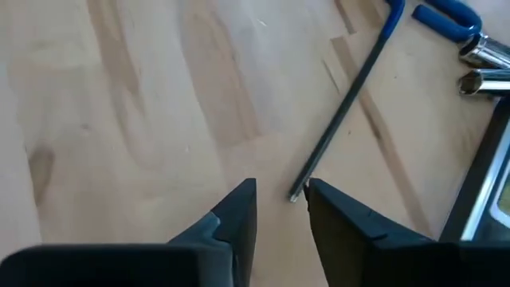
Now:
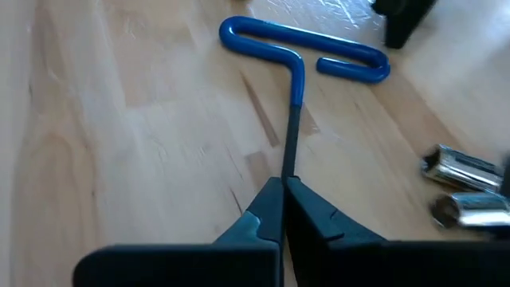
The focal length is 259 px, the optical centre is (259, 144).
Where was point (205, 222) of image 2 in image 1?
[316, 90]
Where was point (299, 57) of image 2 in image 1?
out of view
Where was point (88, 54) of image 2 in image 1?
out of view
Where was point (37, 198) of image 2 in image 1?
[219, 69]
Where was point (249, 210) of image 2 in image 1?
on the gripper
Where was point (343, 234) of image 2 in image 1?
on the gripper
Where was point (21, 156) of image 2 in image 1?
[203, 45]
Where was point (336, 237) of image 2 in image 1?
on the gripper
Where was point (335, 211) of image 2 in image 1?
on the gripper
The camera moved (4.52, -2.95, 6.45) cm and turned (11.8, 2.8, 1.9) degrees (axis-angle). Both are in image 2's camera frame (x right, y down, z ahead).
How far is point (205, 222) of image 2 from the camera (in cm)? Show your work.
In image 1: (316, 90)
Lens distortion: small
With the camera's turn undone = (316, 90) rotated by (-11.8, -2.8, -1.9) degrees = (301, 143)
Shift in x = 301 - 205 = 96 px
Pixels from centre = 301 - 259 = 42 px
Depth = (focal length * move right - pixels from centre * move ahead) / shift = (259 * 4.52 - 42 * 6.45) / 96 = (1170.68 - 270.9) / 96 = 899.78 / 96 = 9.4 cm
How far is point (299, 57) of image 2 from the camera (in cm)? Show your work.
In image 1: out of view, so can't triangulate
Estimated depth ~ 13.2 cm
